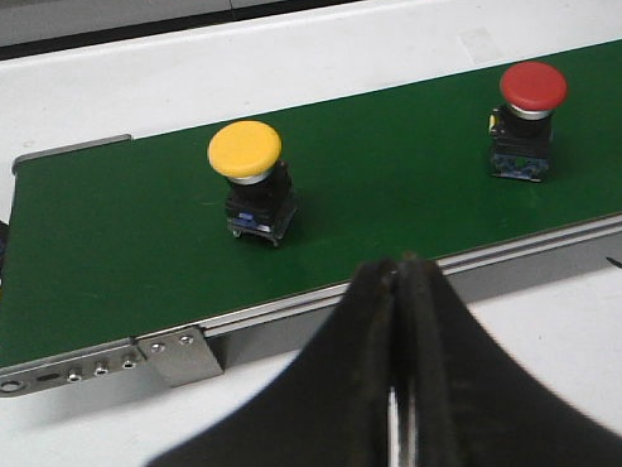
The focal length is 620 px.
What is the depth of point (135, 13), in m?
0.59
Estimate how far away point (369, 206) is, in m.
0.39
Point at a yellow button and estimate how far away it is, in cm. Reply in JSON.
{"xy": [245, 149], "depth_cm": 32.5}
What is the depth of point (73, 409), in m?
0.39
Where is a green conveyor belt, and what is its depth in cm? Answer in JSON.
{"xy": [124, 250], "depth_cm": 37.6}
